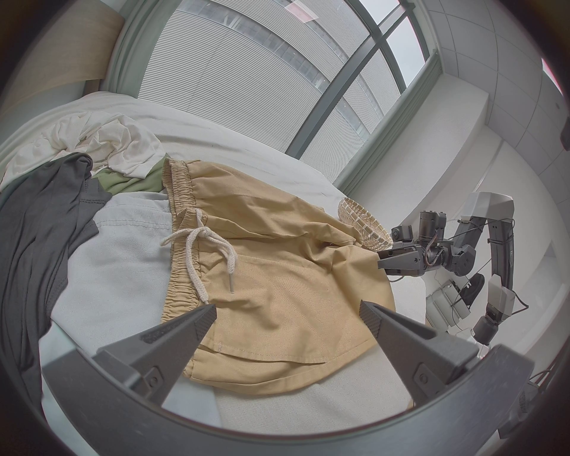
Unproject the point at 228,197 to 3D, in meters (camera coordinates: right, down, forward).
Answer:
(-0.081, -0.045, 0.211)

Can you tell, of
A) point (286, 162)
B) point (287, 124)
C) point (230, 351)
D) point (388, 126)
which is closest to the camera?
point (230, 351)

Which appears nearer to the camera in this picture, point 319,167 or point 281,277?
point 281,277

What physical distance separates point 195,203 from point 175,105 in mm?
1088

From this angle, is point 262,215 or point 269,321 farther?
point 262,215

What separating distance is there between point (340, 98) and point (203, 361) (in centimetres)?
170.8

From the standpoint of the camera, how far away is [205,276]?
5.75 inches

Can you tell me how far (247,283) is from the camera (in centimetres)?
17.4

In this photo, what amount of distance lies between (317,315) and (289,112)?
1.49 metres

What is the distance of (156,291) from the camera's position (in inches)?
4.20

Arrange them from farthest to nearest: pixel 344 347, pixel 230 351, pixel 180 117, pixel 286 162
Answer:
pixel 286 162 → pixel 180 117 → pixel 344 347 → pixel 230 351

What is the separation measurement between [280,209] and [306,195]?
13.76 inches

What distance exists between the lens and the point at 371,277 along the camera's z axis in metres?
0.27

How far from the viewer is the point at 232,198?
21.3 centimetres

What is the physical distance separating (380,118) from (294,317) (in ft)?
7.20

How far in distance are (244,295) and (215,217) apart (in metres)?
0.10

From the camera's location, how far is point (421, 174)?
1.43 m

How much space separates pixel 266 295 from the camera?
180 millimetres

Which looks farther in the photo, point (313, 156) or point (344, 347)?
point (313, 156)

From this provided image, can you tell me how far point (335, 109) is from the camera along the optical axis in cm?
118.5

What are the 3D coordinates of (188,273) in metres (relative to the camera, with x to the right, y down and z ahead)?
(-0.097, 0.045, 0.135)

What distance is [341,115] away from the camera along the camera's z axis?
1255 mm

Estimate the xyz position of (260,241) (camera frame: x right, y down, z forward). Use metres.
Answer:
(-0.039, 0.020, 0.240)
